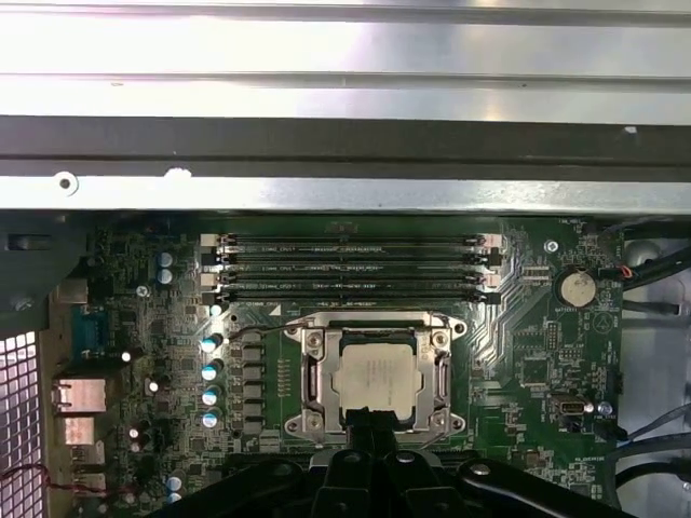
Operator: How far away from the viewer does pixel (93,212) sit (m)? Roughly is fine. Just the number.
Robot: 0.09
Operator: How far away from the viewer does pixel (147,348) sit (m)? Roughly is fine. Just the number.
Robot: 0.24
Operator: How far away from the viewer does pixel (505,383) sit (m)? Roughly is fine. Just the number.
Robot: 0.25
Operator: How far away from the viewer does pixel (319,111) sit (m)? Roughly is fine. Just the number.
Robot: 0.26
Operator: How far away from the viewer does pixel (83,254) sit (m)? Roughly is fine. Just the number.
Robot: 0.19
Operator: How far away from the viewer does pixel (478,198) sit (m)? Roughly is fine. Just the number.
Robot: 0.09
